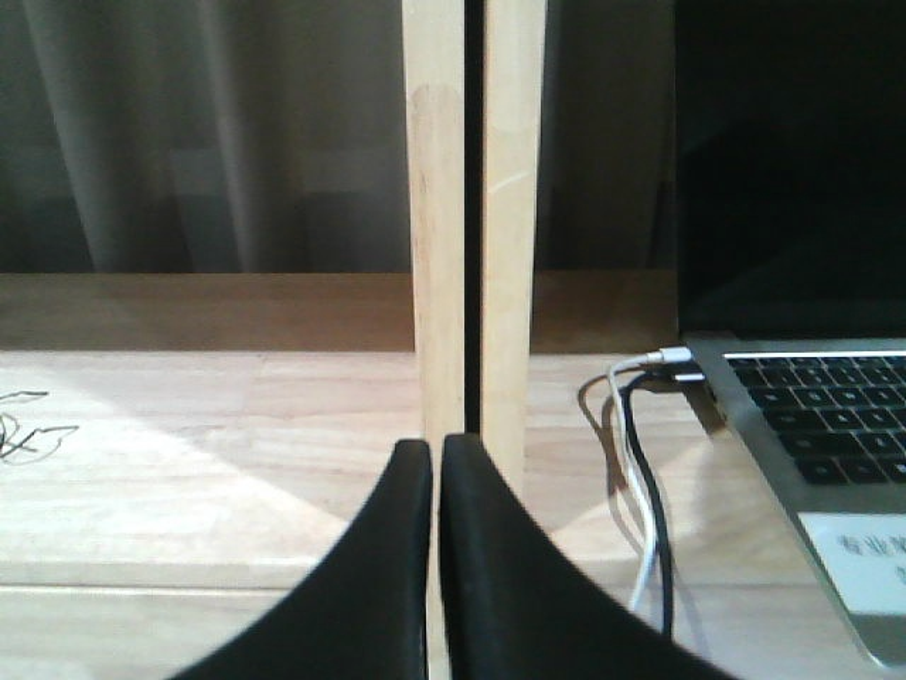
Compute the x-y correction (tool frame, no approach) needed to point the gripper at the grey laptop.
8.7 in to the right and 1.6 in up, then it's aligned.

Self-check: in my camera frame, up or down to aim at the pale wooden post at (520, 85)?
Shift up.

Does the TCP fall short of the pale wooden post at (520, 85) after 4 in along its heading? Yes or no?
yes

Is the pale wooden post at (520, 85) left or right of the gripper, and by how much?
1.1 in to the right.

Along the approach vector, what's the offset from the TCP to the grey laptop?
13.7 in from the fingertips.

